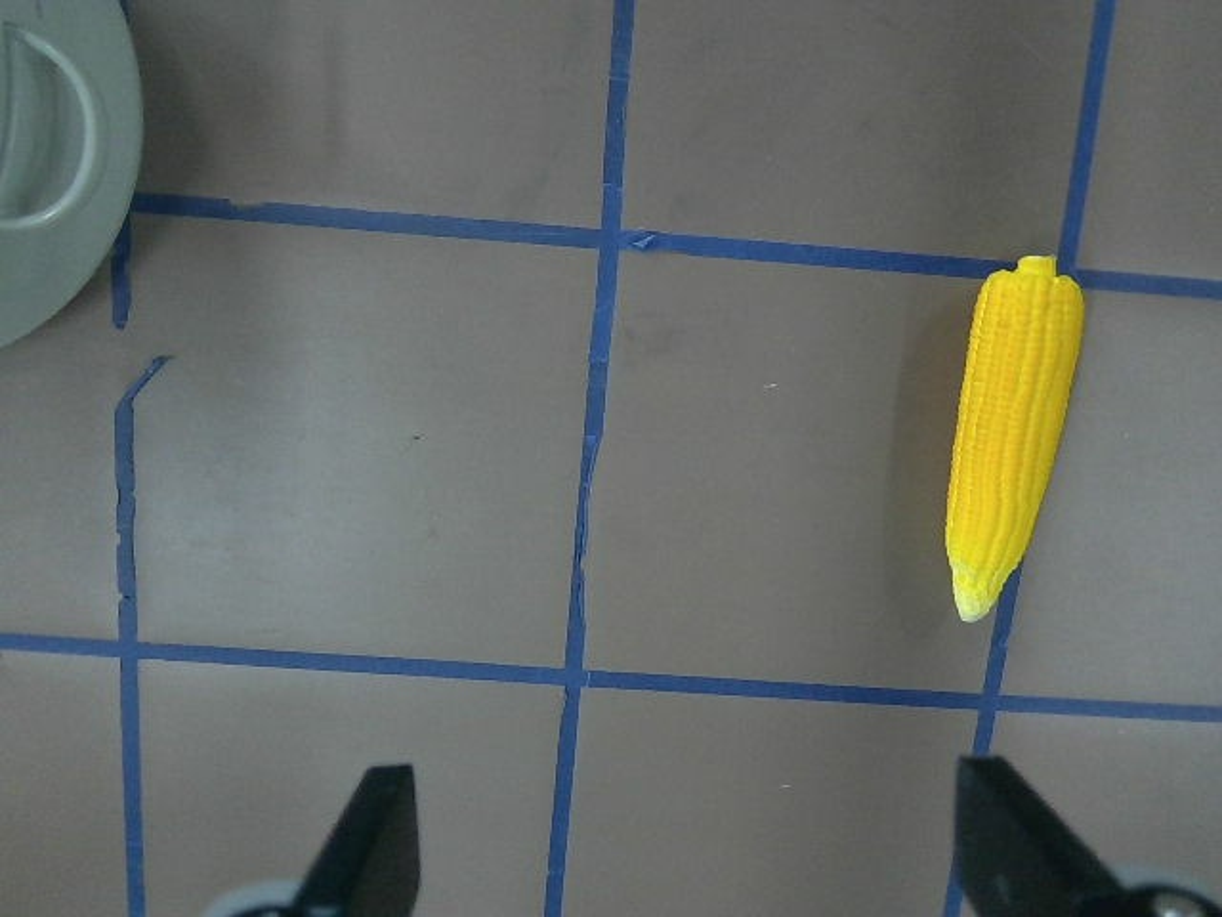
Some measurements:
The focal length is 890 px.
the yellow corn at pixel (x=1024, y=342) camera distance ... 17 in
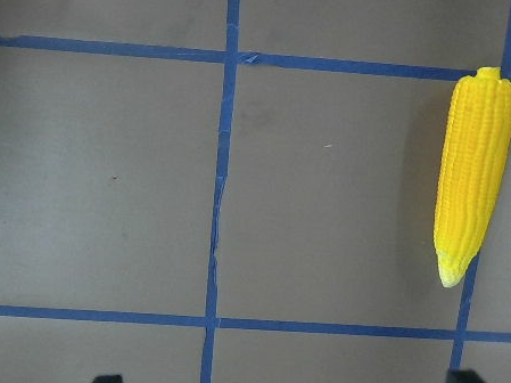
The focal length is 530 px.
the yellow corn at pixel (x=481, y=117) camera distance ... 16 in
